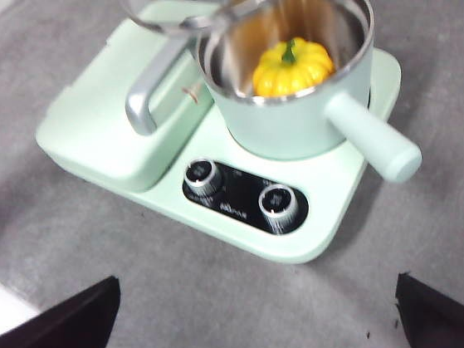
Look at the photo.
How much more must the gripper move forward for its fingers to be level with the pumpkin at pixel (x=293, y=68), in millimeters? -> ~266 millimeters.
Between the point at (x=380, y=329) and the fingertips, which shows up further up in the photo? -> The fingertips.
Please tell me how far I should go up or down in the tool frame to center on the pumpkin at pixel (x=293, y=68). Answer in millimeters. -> 58 millimeters up.
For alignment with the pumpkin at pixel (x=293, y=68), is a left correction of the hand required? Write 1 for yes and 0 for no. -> 0
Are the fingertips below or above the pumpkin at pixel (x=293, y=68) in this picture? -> Below.
